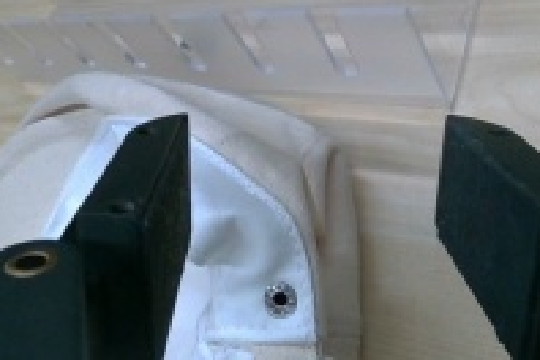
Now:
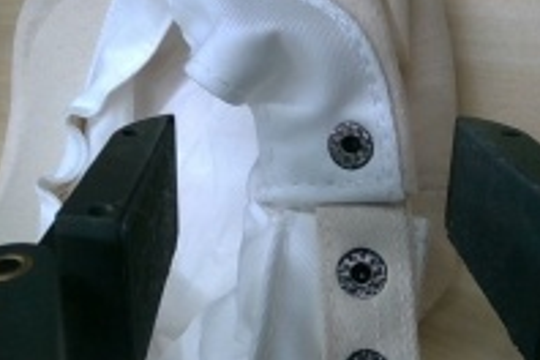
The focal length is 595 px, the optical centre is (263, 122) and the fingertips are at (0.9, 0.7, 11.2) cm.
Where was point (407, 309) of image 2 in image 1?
out of view
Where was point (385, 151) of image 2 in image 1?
[305, 305]
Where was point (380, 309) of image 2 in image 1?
out of view
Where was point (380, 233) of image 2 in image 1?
out of view
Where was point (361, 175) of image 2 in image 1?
[286, 323]
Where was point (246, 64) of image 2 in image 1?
[211, 237]
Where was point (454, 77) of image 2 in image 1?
[358, 247]
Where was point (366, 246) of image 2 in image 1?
out of view
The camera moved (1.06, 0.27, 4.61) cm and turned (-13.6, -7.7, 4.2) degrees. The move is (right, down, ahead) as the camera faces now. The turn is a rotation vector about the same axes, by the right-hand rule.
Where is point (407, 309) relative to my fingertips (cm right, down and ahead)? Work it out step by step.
Same point in image 1: out of view, so can't triangulate
Depth by eye ≈ 9.1 cm
Right of the camera = (x - centre x) * depth / focal length = (407 - 263) * 9.1 / 595 = 2.2 cm
Down from the camera = (y - centre y) * depth / focal length = (309 - 122) * 9.1 / 595 = 2.9 cm
Offset = (right, down, depth) - fingertips = (2.2, 2.9, 9.1) - (0.9, 0.7, 11.2) = (1.3, 2.2, -2.1) cm
If I closed now, would that point be between the fingertips? maybe
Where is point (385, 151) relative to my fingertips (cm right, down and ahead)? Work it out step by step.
Same point in image 1: (305, 305)
Lens distortion: small
Corrected for the turn = (305, 305) rotated by (13.6, 7.7, -4.2) degrees = (391, 154)
Disparity in x = 391 - 385 = 6 px, too small to triangulate
Depth by eye ≈ 9.4 cm
Right of the camera = (x - centre x) * depth / focal length = (385 - 263) * 9.4 / 595 = 1.9 cm
Down from the camera = (y - centre y) * depth / focal length = (151 - 122) * 9.4 / 595 = 0.5 cm
Offset = (right, down, depth) - fingertips = (1.9, 0.5, 9.4) - (0.9, 0.7, 11.2) = (1.0, -0.2, -1.8) cm
If I closed now, would that point be between the fingertips? yes
